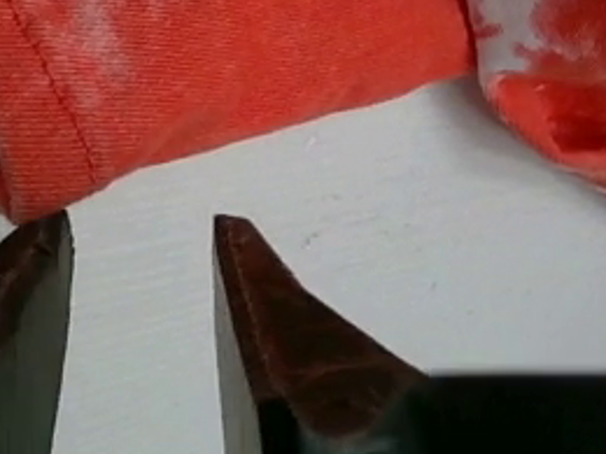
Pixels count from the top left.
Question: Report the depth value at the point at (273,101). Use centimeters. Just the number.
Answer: 18.3

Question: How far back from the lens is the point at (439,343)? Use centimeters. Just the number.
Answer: 30.6

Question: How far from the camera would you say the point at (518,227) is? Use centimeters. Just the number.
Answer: 30.4

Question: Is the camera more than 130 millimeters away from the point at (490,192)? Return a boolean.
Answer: True

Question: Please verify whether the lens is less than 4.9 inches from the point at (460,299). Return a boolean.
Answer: False

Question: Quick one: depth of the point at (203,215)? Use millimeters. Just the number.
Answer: 205

